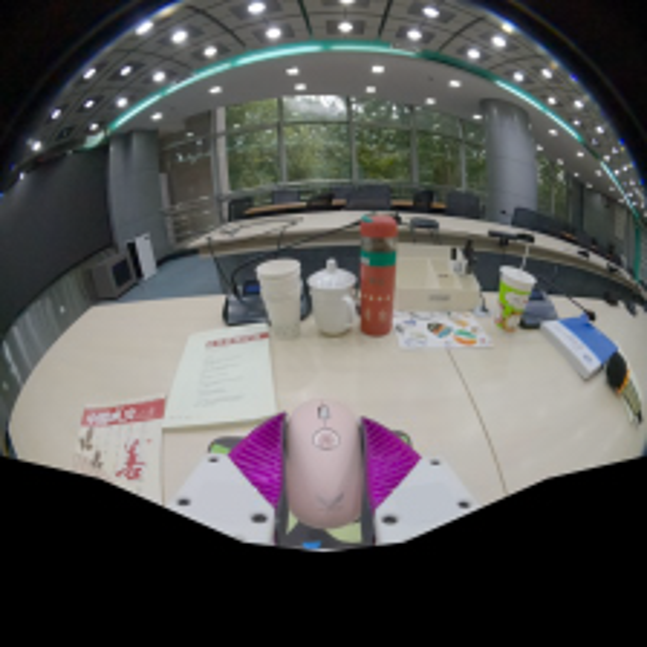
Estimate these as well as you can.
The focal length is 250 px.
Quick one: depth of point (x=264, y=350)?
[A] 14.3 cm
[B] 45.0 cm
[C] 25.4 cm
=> [B] 45.0 cm
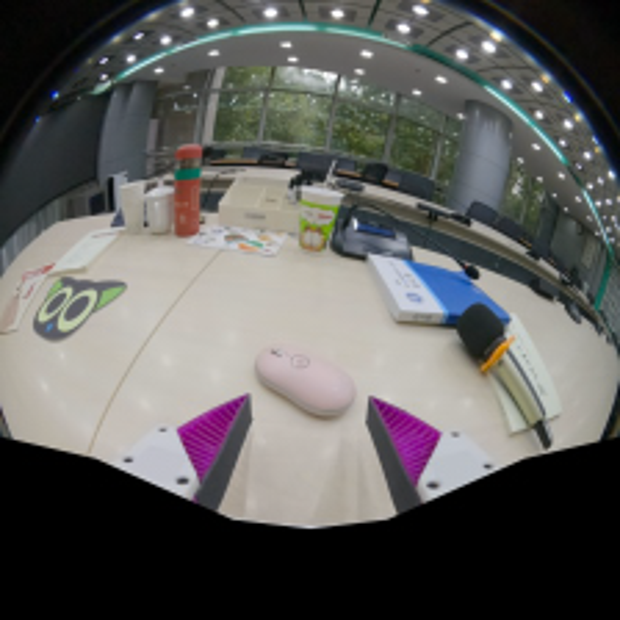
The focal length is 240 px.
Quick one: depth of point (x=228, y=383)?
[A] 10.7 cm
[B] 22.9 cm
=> [B] 22.9 cm
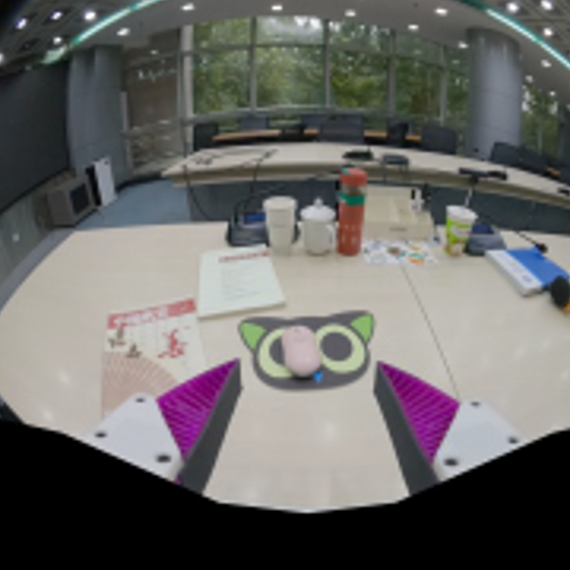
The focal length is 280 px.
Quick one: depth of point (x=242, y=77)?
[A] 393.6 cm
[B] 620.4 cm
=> [A] 393.6 cm
